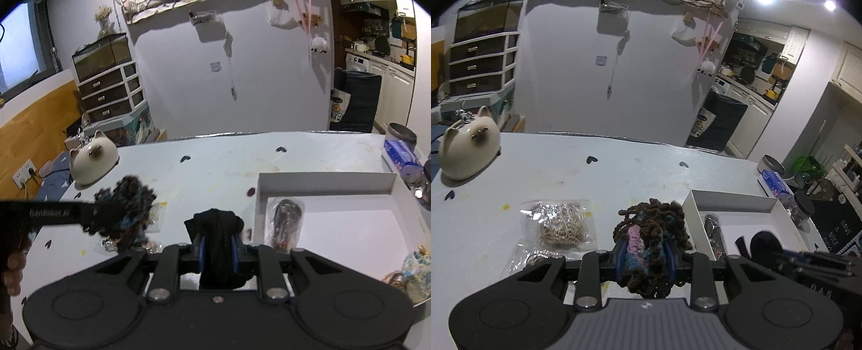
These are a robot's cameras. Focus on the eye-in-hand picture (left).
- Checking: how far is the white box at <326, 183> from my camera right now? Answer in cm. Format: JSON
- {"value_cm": 35.8}
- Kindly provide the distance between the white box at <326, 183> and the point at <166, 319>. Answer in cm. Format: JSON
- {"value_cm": 38.8}
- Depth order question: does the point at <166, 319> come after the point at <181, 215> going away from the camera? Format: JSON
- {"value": false}
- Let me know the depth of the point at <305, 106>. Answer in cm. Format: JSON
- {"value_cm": 106.6}
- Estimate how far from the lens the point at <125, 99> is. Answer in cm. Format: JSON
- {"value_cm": 93.5}
